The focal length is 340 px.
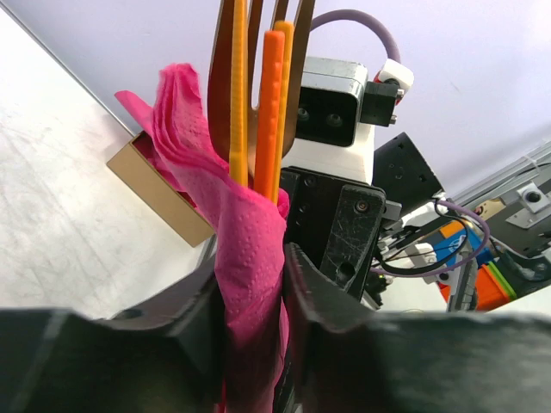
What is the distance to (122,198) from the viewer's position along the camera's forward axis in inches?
21.46

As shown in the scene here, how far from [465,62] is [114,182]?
65.8 centimetres

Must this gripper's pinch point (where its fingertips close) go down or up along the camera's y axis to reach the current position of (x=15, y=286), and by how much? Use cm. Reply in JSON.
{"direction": "down", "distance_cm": 6.2}

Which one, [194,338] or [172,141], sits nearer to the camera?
[194,338]

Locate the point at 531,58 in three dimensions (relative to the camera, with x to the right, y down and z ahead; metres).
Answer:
(0.470, -0.278, 0.610)

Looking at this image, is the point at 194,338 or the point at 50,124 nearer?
the point at 194,338

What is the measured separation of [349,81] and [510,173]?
71.8 cm

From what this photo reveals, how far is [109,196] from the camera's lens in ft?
1.72

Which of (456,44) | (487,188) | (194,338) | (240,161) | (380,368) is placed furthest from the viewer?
(487,188)

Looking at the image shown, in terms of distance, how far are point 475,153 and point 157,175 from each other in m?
0.64

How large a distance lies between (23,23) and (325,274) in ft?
2.50

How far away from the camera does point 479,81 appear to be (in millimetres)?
634

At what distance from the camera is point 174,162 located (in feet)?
0.30

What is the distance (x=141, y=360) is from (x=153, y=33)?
2.345ft

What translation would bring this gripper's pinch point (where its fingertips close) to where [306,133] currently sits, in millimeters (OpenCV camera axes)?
(24, -61, 44)

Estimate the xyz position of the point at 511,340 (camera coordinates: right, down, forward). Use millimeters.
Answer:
(22, 12, 31)

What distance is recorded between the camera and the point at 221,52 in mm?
98

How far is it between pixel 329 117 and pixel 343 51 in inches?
20.24

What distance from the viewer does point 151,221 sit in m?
0.57

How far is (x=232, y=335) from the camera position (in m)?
0.10

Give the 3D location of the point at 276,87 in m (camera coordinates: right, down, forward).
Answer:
(0.001, -0.031, 0.085)

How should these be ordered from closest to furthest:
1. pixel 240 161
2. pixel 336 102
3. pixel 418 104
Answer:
pixel 240 161, pixel 336 102, pixel 418 104

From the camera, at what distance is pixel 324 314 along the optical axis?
7.3cm

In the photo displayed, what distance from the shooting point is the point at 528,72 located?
2.043 feet

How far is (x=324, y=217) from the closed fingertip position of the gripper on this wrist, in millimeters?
46

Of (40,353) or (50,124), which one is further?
(50,124)

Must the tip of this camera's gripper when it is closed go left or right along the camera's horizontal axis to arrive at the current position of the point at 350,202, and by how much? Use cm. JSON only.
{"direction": "right", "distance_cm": 4.4}
